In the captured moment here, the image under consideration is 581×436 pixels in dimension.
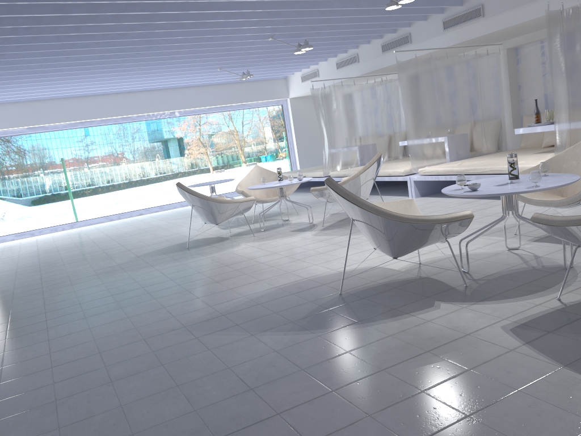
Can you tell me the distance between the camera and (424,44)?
7.55 meters

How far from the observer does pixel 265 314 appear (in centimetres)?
308

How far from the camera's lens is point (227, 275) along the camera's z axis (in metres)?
4.18

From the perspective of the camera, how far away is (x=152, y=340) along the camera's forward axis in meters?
2.92

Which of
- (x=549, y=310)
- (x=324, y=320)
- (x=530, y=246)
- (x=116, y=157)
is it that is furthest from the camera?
(x=116, y=157)

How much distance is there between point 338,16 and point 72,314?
4.70m

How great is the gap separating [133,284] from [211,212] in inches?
58.7

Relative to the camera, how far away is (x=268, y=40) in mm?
7402

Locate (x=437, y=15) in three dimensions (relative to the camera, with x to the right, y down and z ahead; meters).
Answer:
(2.11, -2.90, 7.20)

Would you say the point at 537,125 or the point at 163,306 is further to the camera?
the point at 537,125

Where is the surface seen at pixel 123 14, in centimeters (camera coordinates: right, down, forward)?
(-171, -208, 515)

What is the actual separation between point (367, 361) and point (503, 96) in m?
6.59

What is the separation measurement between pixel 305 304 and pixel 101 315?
4.96 feet

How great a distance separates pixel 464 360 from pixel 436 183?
5.21 meters

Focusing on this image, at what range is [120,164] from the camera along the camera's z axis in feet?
38.1

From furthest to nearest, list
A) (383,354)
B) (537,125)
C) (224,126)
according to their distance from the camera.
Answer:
(224,126)
(537,125)
(383,354)

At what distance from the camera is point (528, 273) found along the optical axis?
3.08 metres

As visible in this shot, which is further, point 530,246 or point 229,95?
point 229,95

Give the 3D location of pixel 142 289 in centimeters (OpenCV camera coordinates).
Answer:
(-122, 59, 415)

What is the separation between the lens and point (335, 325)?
272cm

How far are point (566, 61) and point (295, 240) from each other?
10.3 ft

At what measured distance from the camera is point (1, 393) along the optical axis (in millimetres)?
2496
